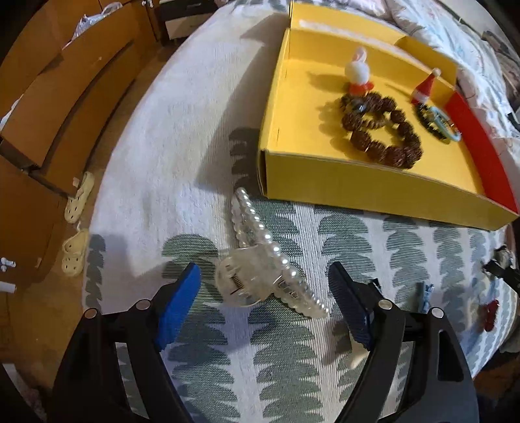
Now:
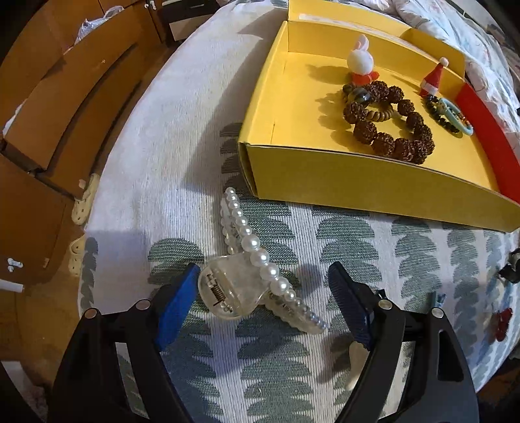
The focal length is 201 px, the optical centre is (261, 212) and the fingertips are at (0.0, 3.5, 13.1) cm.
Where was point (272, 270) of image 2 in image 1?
[283, 260]
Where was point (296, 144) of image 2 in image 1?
[300, 150]
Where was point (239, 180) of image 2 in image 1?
[247, 181]
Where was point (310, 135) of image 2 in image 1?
[311, 141]
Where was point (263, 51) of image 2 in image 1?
[266, 57]
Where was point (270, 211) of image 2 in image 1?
[277, 210]
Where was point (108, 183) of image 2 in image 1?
[113, 182]
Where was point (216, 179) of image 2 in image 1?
[227, 179]
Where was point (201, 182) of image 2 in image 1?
[212, 182]
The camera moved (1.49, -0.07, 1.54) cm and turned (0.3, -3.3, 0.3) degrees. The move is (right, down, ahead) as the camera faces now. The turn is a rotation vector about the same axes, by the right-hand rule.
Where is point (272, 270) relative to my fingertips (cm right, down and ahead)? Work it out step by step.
Match in image 1: (283, 260)
Lens distortion: small
Without the rotation = (283, 260) rotated by (-0.3, 3.3, -0.3) degrees = (295, 261)
Shift in x = 295 − 272 = 23 px
Pixels from centre = 295 − 261 = 34 px
Depth = (focal length × move right − pixels from centre × move ahead) ÷ shift = (201 × 1.49 − 34 × 1.54) ÷ 23 = (299.49 − 52.36) ÷ 23 = 247.13 ÷ 23 = 10.7 cm
Right of the camera = (x − centre x) × depth ÷ focal length = (272 − 261) × 10.7 ÷ 201 = 0.6 cm
Down from the camera = (y − centre y) × depth ÷ focal length = (270 − 212) × 10.7 ÷ 201 = 3.1 cm
Offset = (right, down, depth) − fingertips = (0.6, 3.1, 10.7) − (0.0, 3.5, 13.1) = (0.6, -0.4, -2.4) cm
Is that point where the fingertips would close? yes
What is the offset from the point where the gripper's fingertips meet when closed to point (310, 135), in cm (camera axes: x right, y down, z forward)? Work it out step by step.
Match in image 1: (311, 141)
Lens distortion: small
Without the rotation = (311, 141) rotated by (-0.3, 3.3, -0.3) degrees = (323, 141)
Shift in x = 323 − 310 = 13 px
Pixels from centre = 323 − 261 = 62 px
Depth = (focal length × move right − pixels from centre × move ahead) ÷ shift = (201 × 1.49 − 62 × 1.54) ÷ 13 = (299.49 − 95.48) ÷ 13 = 204.01 ÷ 13 = 15.7 cm
Right of the camera ≈ 4.2 cm
Down from the camera ≈ -6.5 cm
Offset = (right, down, depth) − fingertips = (4.2, -6.5, 15.7) − (0.0, 3.5, 13.1) = (4.2, -10.0, 2.6) cm
Is that point where the fingertips would close? no
